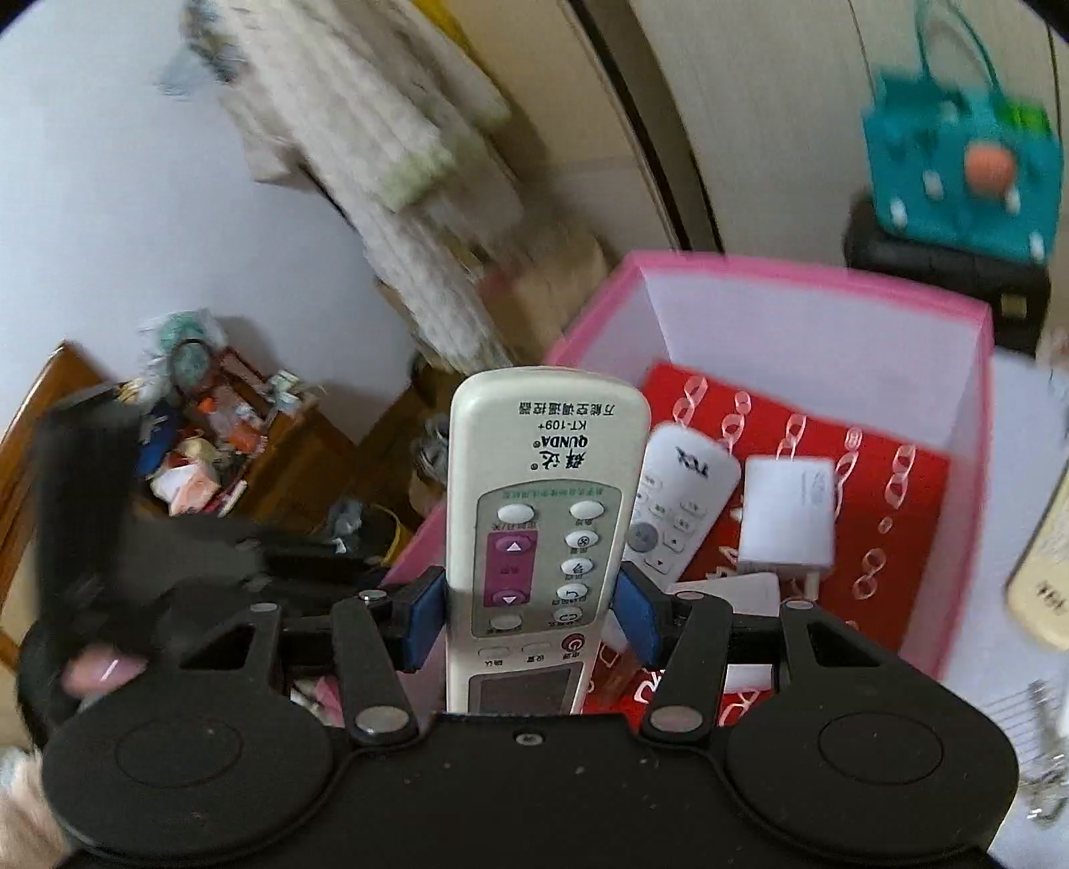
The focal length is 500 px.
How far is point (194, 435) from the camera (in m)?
1.006
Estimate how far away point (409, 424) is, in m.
1.632
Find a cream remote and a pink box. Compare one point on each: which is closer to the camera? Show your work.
Cream remote: at (543, 444), depth ≈ 10.2 cm
Pink box: at (888, 354), depth ≈ 20.0 cm
Depths: 10.2 < 20.0
Answer: cream remote
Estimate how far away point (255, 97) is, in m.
0.785
